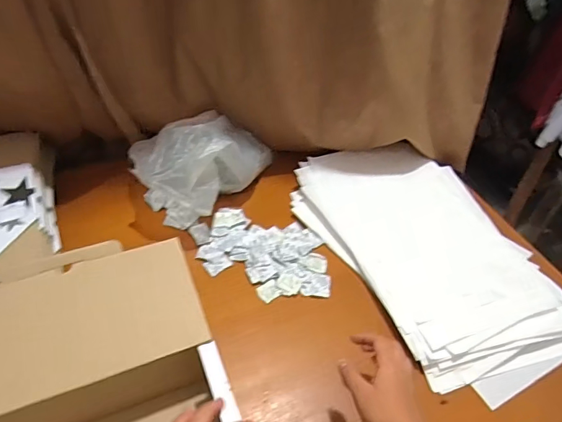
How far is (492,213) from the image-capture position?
80.5 centimetres

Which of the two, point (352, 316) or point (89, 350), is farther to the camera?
point (352, 316)

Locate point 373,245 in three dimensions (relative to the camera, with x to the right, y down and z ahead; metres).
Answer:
(0.151, 0.056, 0.745)

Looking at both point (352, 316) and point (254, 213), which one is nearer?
point (352, 316)

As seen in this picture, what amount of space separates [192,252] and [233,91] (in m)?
0.27

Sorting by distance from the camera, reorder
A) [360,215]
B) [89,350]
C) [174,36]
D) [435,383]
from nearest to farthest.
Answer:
1. [89,350]
2. [435,383]
3. [174,36]
4. [360,215]

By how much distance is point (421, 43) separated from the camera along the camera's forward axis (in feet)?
2.30

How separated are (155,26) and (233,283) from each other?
398mm

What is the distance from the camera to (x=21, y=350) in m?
0.50

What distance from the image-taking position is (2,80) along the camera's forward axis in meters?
0.69

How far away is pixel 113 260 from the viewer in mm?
561

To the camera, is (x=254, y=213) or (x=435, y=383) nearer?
(x=435, y=383)

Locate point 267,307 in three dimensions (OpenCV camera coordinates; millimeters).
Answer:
(-19, 141, 664)

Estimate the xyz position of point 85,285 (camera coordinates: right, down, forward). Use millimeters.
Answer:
(-238, 90, 546)

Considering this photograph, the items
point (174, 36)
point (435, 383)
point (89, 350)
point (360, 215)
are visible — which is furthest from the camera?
point (360, 215)

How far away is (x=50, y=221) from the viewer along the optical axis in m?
0.68

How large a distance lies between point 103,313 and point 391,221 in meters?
0.46

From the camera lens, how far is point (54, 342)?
1.693ft

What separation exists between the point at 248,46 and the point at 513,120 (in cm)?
154.9

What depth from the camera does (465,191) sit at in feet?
2.70

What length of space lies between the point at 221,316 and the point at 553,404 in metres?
0.46

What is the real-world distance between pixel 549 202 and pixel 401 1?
1.27 m

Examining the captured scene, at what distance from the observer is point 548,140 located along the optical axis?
1.01 metres
